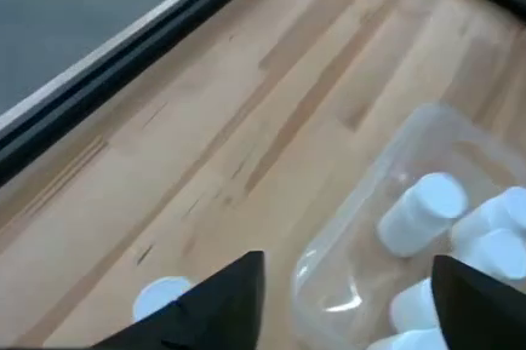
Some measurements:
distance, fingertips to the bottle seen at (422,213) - 6.6 inches.
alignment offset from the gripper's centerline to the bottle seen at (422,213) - 2.3 inches right, 1.6 inches down.
